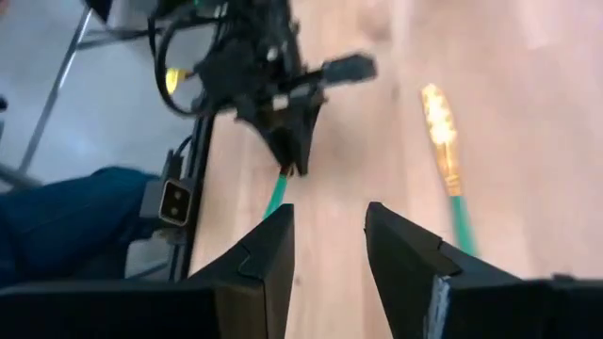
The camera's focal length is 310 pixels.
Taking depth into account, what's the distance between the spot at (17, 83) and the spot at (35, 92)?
0.23 m.
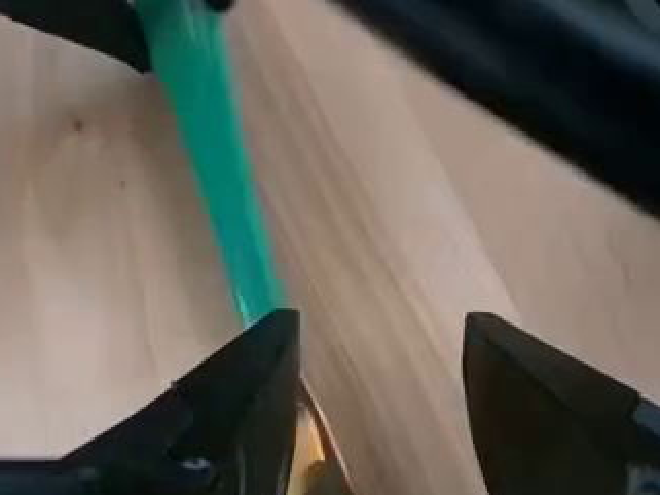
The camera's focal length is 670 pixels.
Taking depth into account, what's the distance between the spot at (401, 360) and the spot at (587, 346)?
0.04 m.
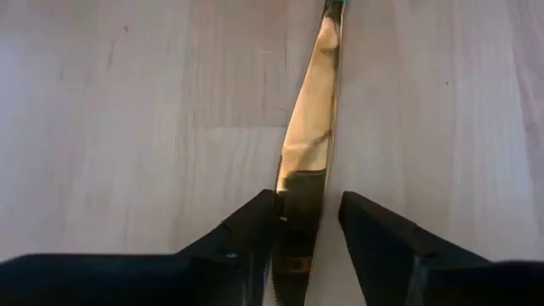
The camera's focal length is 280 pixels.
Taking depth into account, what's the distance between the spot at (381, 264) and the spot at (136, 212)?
0.08 m.
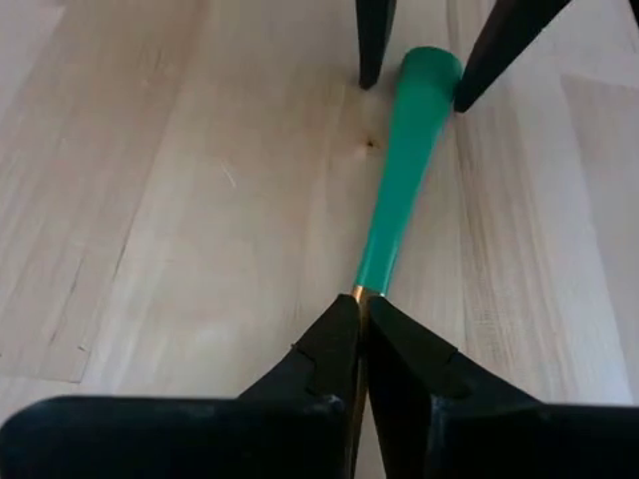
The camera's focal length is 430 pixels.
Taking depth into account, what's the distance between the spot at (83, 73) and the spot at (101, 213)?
0.05 m.
